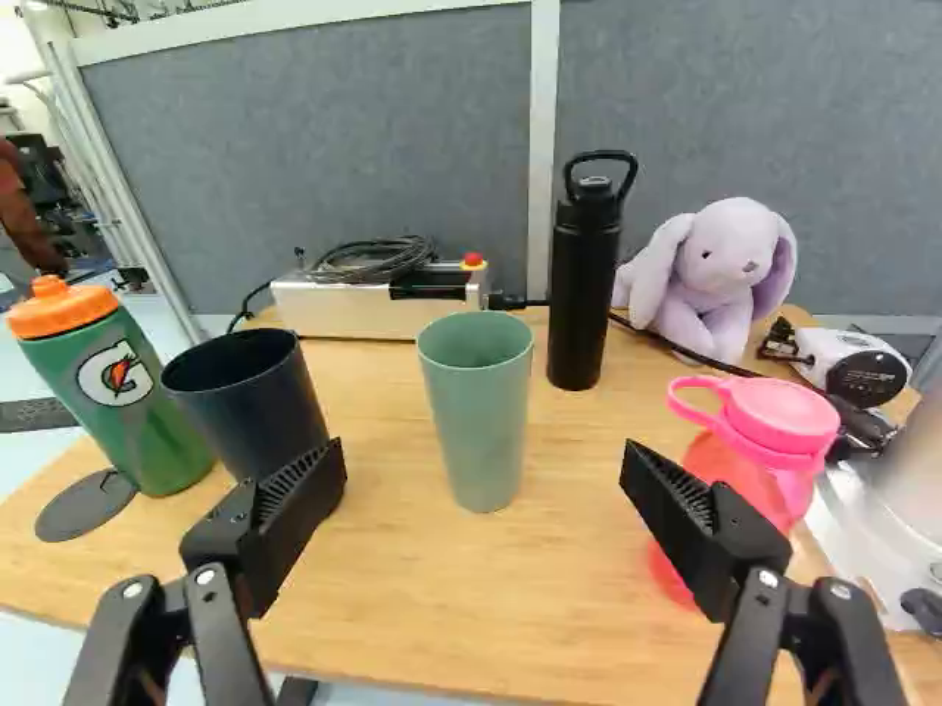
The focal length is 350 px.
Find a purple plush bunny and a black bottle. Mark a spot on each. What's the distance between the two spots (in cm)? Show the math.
Purple plush bunny: at (729, 258), depth ≈ 41.4 cm
Black bottle: at (583, 278), depth ≈ 36.9 cm
Gap in the image plane ≈ 19.0 cm
Depth gap = 41.4 - 36.9 = 4.5 cm
Distance = √(gap in the image plane² + depth gap²) = √(19.0² + 4.5²) = 19.5 cm
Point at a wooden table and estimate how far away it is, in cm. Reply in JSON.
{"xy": [396, 590], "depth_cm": 26.2}
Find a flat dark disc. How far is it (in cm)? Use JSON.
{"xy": [83, 505], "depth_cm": 32.6}
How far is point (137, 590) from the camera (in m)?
0.096
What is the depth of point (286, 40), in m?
0.527
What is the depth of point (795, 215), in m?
0.603
